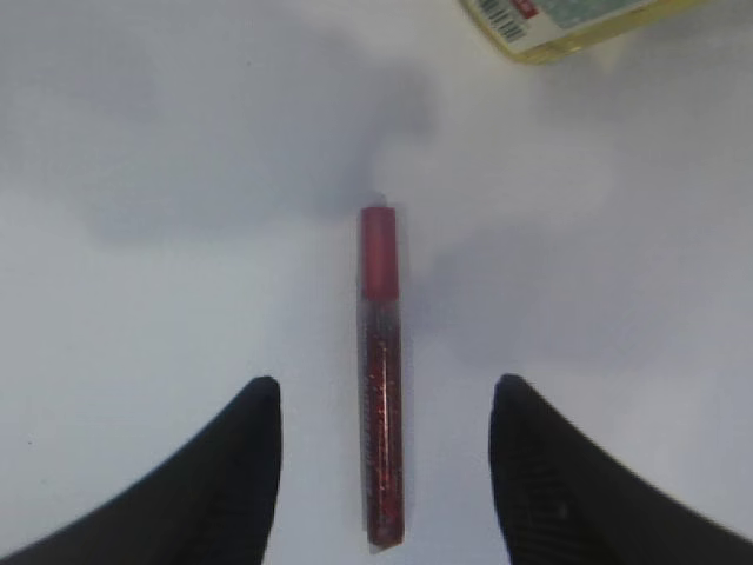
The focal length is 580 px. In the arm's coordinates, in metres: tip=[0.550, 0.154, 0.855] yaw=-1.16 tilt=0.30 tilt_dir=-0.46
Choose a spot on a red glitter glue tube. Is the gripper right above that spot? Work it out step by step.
Red glitter glue tube: at (379, 377)
Going straight down, the gripper lands at: (325, 307)
Offset right in the image ≈ 0.017 m
Offset up in the image ≈ -0.023 m
Image right, in the arm's axes = (cos(yaw), sin(yaw)) = (cos(-1.16), sin(-1.16)) = (0.399, -0.917)
Image up, in the arm's axes = (-sin(yaw), cos(yaw)) = (0.917, 0.399)
Move = offset right × image right + offset up × image up = 0.017 × (0.399, -0.917) + (-0.023) × (0.917, 0.399) = (-0.014, -0.025) m
Target = tip + move = (0.550, 0.154) + (-0.014, -0.025) = (0.536, 0.129) m
Length of the move = √((-0.014)² + (-0.025)²) = 0.029 m
Lined up (within 0.02 m)? 0.029 ≥ 0.02, so no
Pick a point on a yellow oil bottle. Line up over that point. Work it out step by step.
Yellow oil bottle: at (565, 18)
Going straight down, the gripper lands at: (325, 307)
Offset right in the image ≈ 0.070 m
Offset up in the image ≈ 0.095 m
Image right, in the arm's axes = (cos(yaw), sin(yaw)) = (cos(-1.16), sin(-1.16)) = (0.399, -0.917)
Image up, in the arm's axes = (-sin(yaw), cos(yaw)) = (0.917, 0.399)
Move = offset right × image right + offset up × image up = 0.070 × (0.399, -0.917) + 0.095 × (0.917, 0.399) = (0.115, -0.026) m
Target = tip + move = (0.550, 0.154) + (0.115, -0.026) = (0.665, 0.128) m
Length of the move = √(0.115² + (-0.026)²) = 0.118 m
Lined up before the move (within 0.02 m)? 0.118 ≥ 0.02, so no
